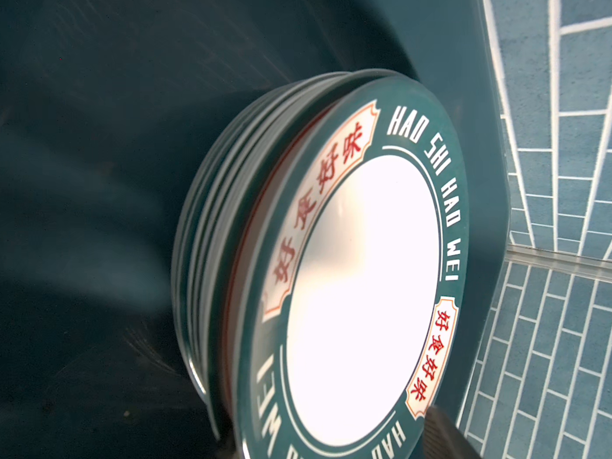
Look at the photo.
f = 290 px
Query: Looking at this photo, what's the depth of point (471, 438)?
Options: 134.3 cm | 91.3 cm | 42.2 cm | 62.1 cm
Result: 62.1 cm
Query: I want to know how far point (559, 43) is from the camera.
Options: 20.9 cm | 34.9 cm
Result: 20.9 cm
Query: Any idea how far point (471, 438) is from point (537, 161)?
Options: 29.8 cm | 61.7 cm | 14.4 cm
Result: 61.7 cm
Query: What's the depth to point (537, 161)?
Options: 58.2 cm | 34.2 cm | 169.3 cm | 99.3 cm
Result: 34.2 cm
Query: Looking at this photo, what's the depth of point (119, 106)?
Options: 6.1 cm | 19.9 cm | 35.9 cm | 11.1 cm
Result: 11.1 cm
